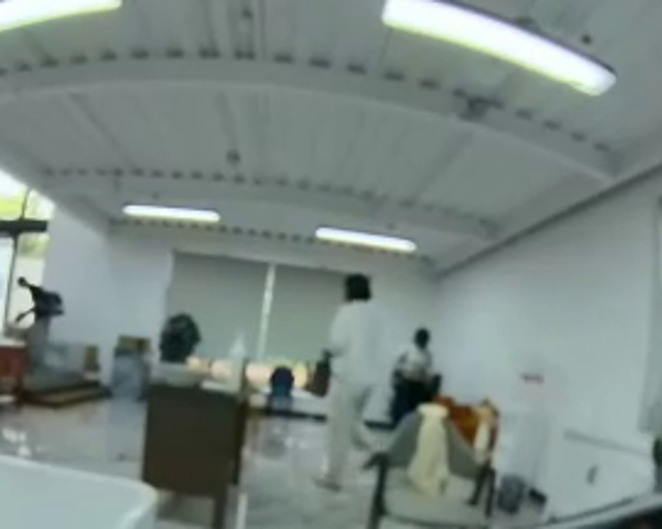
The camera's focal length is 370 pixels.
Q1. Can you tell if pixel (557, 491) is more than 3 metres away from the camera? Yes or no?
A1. no

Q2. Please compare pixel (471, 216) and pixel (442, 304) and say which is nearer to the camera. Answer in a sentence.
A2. Comparing pixel (471, 216) and pixel (442, 304), the smaller distance from the camera belongs to pixel (471, 216).

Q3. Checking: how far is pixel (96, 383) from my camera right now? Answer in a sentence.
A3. As far as I can tell, pixel (96, 383) is 4.46 metres from the camera.

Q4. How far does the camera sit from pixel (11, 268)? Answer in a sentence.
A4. Relative to the camera, pixel (11, 268) sits at a depth of 4.44 metres.

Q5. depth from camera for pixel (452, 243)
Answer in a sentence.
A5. Pixel (452, 243) has a depth from the camera of 5.14 metres.

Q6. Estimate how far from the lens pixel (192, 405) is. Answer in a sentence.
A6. Measured from the camera, pixel (192, 405) is 1.56 metres away.

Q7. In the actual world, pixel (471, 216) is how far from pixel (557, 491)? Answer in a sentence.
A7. distance from pixel (471, 216) to pixel (557, 491) is roughly 3.15 metres

